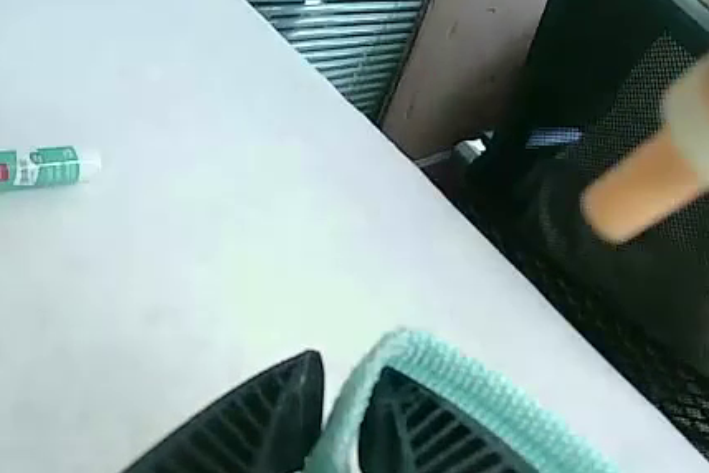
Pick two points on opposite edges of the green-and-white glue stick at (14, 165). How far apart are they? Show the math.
Actual size ≈ 1.6 cm
Opposite edges: (12, 148), (17, 190)
Size in the image = √((17 − 12)² + (190 − 148)²) = 42 px
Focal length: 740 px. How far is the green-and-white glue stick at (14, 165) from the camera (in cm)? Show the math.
Distance from the camera = focal length × actual size ÷ size in the image = 740 × 1.6 ÷ 42 = 28.2 cm
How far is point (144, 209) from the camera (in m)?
0.305
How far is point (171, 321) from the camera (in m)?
0.285
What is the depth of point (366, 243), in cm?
34.5
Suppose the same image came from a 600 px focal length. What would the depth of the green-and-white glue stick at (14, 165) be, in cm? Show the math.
Distance from the camera = focal length × actual size ÷ size in the image = 600 × 1.6 ÷ 42 = 22.9 cm
